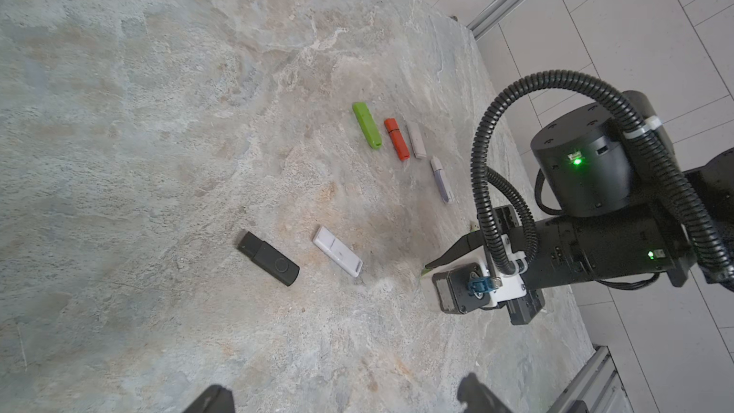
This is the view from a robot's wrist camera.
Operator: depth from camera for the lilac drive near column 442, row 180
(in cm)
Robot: 44.3
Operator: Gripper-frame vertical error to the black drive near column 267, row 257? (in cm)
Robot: down by 5.6
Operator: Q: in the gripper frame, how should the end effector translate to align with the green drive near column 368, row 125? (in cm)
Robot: right by 2.3 and up by 0.1
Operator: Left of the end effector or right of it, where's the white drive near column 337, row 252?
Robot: left
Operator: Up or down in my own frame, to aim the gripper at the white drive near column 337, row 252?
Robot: down
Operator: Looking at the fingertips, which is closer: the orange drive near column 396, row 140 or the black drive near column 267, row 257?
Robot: black drive
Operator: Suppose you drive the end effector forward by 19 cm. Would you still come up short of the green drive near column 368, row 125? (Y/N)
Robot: Y.
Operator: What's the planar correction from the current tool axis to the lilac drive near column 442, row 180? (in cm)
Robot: right by 12.9 and down by 7.6
